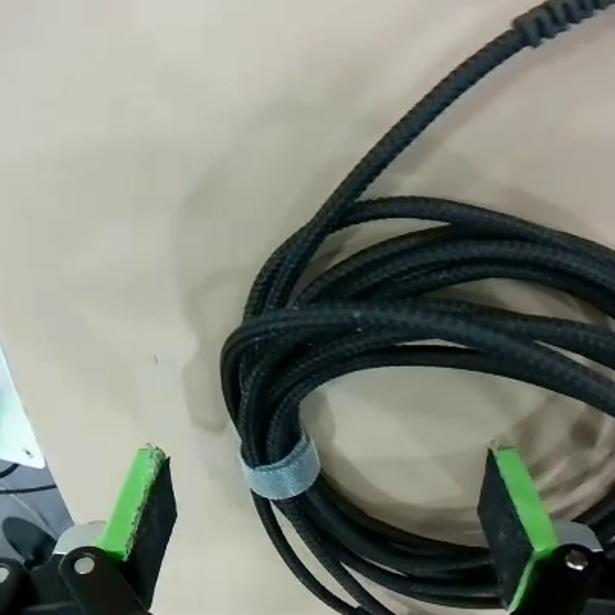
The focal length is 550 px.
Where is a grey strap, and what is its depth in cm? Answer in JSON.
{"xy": [287, 478], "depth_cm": 13.6}
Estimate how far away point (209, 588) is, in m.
0.20
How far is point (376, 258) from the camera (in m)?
0.11
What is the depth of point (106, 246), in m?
0.14
